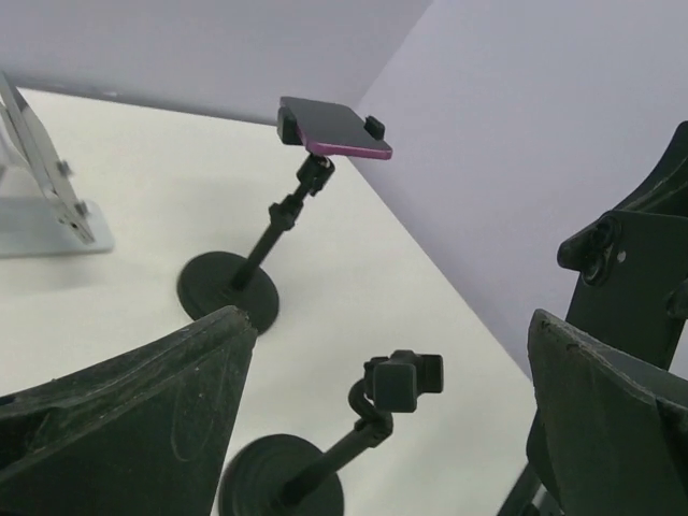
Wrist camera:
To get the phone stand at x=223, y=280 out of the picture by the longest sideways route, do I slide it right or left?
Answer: Right.
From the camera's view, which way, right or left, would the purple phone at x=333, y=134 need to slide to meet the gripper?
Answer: Right.
